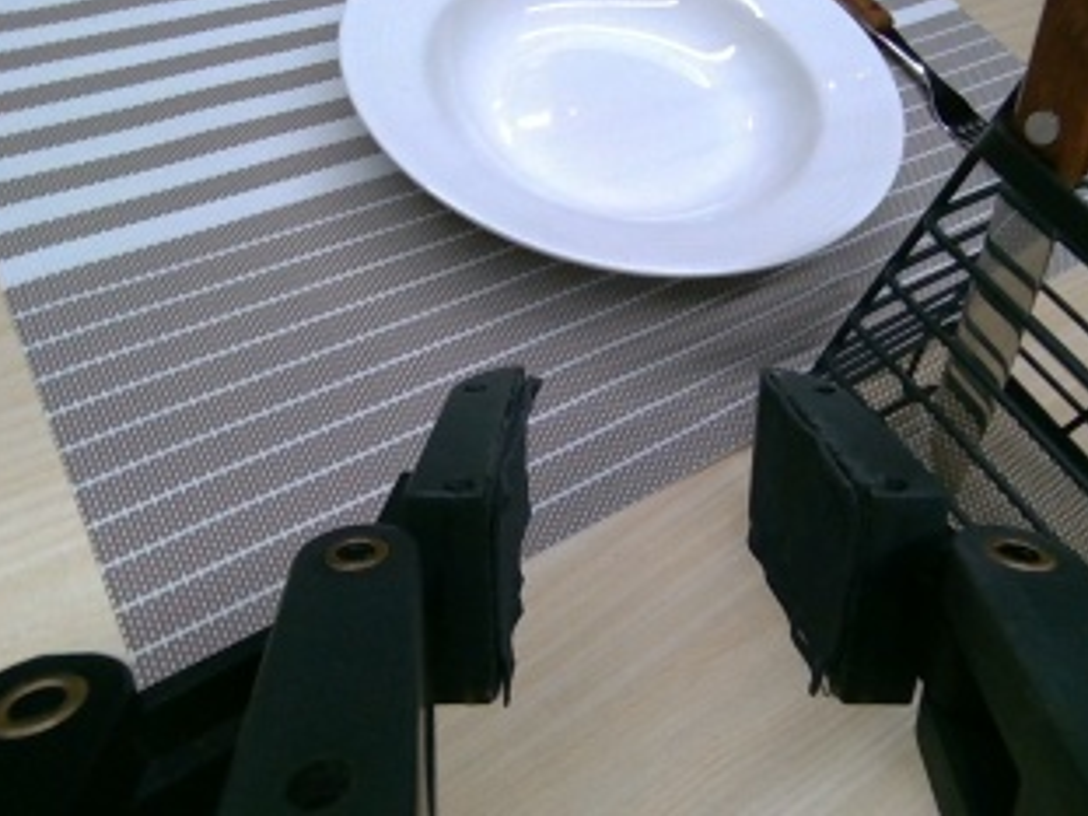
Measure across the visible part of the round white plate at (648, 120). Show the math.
True size ~ 19.2 cm
Opposite edges: (369, 126), (900, 126)
Apparent size = 900 - 369 = 531 px
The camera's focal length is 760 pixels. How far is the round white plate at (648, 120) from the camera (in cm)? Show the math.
Depth = focal length * true size / apparent size = 760 * 19.2 / 531 = 27.5 cm
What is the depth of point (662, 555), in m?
0.223
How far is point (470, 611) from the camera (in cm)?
7.6
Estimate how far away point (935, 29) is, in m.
0.383
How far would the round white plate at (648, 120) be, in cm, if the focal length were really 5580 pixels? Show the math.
Depth = focal length * true size / apparent size = 5580 * 19.2 / 531 = 201.8 cm
